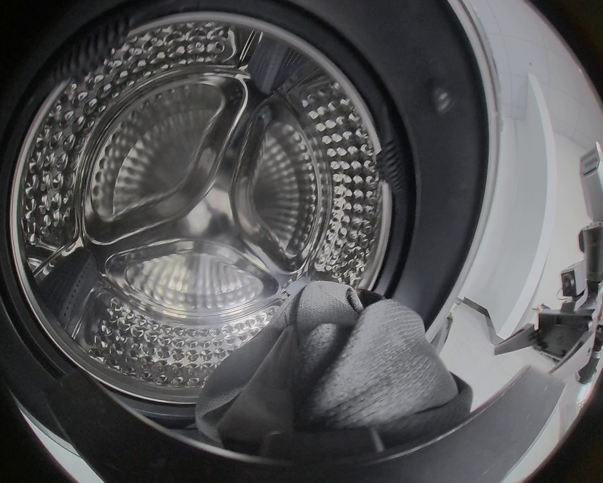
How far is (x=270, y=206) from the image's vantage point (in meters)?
0.314

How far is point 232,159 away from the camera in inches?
9.54

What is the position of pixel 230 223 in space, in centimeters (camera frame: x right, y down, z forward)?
(-12.7, -3.2, 28.1)

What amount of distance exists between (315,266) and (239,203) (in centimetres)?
22.9

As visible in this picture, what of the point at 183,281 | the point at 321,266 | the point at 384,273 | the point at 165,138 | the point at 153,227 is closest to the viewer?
the point at 384,273

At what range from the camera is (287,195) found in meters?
0.327

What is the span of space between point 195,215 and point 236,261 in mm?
122

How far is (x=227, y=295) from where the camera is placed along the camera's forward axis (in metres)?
0.322

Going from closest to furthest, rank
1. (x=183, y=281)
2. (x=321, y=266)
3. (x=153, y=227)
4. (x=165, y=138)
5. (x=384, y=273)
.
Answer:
(x=384, y=273) < (x=165, y=138) < (x=153, y=227) < (x=183, y=281) < (x=321, y=266)

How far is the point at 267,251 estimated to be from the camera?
0.349 m

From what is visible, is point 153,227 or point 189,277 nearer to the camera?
point 153,227

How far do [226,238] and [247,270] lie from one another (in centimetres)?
9.2

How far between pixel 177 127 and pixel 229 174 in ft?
0.398

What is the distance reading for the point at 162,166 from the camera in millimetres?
197

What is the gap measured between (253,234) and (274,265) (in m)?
0.099

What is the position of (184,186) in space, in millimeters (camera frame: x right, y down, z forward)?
(-186, -87, 218)

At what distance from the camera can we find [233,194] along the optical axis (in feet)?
0.857

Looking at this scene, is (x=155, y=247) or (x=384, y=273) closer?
(x=384, y=273)

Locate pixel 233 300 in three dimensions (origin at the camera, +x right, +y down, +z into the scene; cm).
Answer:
(-14.8, 12.9, 32.8)

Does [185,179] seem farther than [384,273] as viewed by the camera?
Yes

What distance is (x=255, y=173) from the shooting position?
0.272m

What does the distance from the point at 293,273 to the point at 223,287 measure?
0.563 feet

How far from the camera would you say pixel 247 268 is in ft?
1.119
